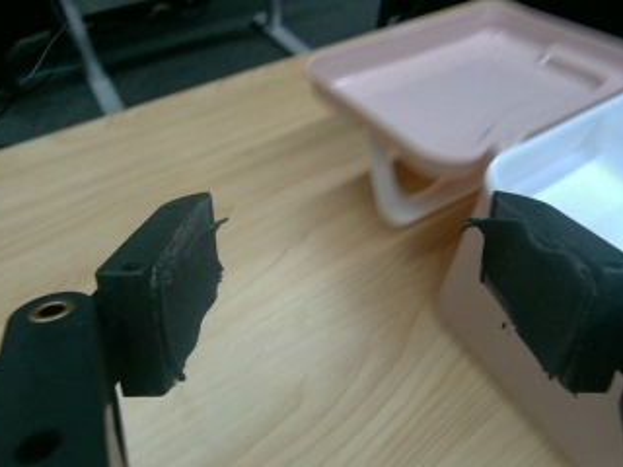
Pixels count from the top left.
Query: Which lies at a shorter distance from the camera: the spot at pixel [217, 425] or the spot at pixel [431, 207]?
A) the spot at pixel [431, 207]
B) the spot at pixel [217, 425]
Result: B
Query: Which lies at a shorter distance from the camera: the spot at pixel [219, 53] or the spot at pixel [353, 337]?
A) the spot at pixel [353, 337]
B) the spot at pixel [219, 53]
Result: A
Query: Can you estimate how far the spot at pixel [353, 337] is from the spot at pixel [219, 53]?
A) 128.6 inches
B) 69.6 inches
Result: B
Query: What's the spatial distance between the spot at pixel [123, 261] and the spot at pixel [530, 329]?
A) 5.5 inches
B) 3.1 inches
C) 9.8 inches
Result: B
Query: What is the depth value of the spot at pixel [183, 327]?
A) 3.3 inches
B) 7.3 inches
C) 4.9 inches
Result: A
Query: What is the depth value of the spot at pixel [530, 329]?
A) 3.3 inches
B) 5.3 inches
C) 8.3 inches
Result: A
